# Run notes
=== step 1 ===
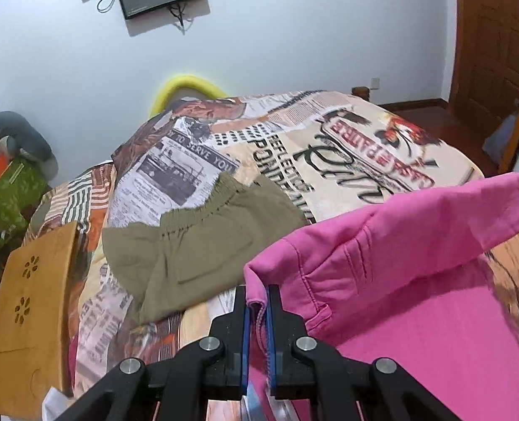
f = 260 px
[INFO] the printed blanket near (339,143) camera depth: 50.8 cm
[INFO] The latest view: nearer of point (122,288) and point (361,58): point (122,288)
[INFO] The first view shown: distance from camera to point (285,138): 54.6 cm
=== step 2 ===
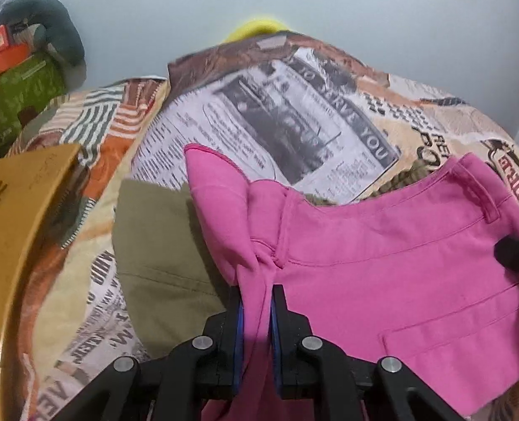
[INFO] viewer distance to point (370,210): 17.5 cm
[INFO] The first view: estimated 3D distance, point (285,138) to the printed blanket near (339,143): 11.8 cm
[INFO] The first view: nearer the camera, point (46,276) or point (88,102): point (46,276)
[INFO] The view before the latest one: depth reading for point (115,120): 120.4 cm
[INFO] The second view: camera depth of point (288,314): 9.1 cm
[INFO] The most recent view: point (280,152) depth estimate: 26.9 cm
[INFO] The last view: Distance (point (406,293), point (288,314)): 8.5 cm
